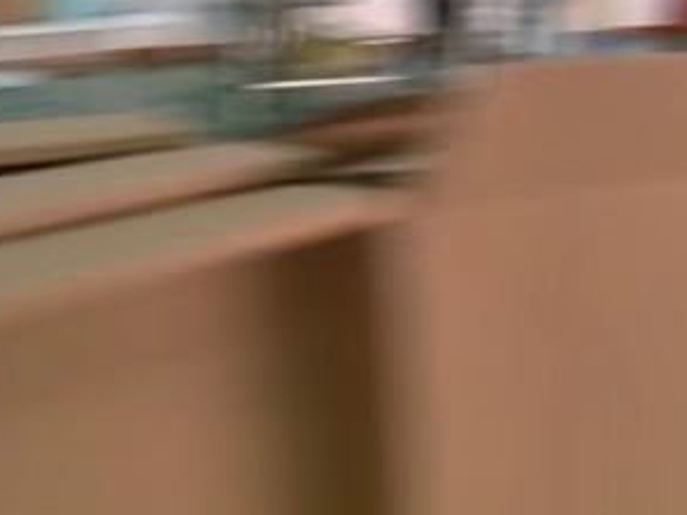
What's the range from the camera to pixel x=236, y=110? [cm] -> Depth: 458.0 centimeters.
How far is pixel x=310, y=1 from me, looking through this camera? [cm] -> The depth is 465.9 centimeters.
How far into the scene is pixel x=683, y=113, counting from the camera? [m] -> It's about 0.329 meters away.
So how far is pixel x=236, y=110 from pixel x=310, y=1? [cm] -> Somewhere around 68.4 centimeters.
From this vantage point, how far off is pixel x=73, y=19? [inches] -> About 110.2 inches.
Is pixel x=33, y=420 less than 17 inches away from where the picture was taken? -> yes
